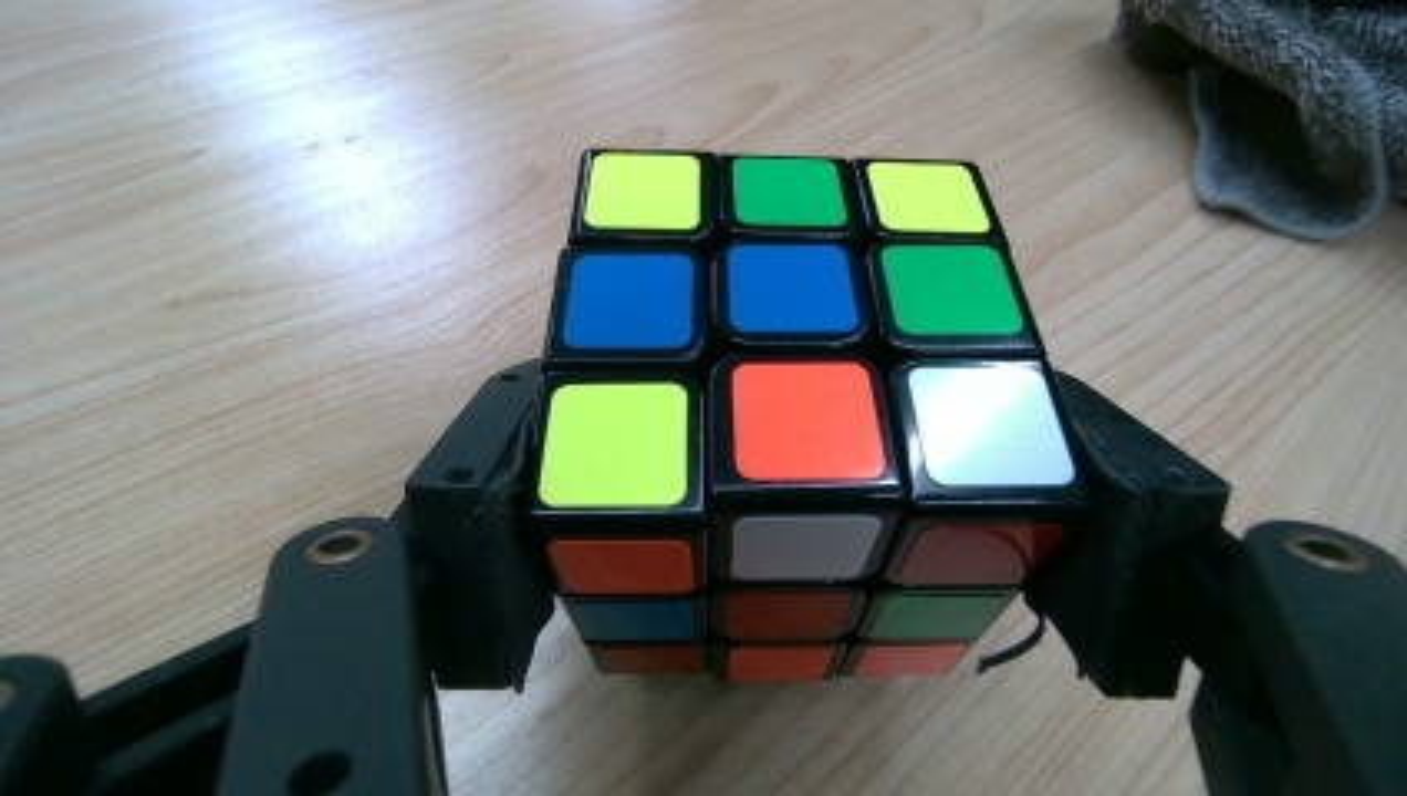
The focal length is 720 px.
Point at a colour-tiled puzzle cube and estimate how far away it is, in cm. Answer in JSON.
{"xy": [808, 495], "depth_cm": 6.8}
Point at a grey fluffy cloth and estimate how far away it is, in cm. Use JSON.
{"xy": [1292, 64], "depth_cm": 21.0}
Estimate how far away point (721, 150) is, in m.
0.22
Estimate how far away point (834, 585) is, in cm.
8.0
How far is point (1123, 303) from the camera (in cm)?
19.3
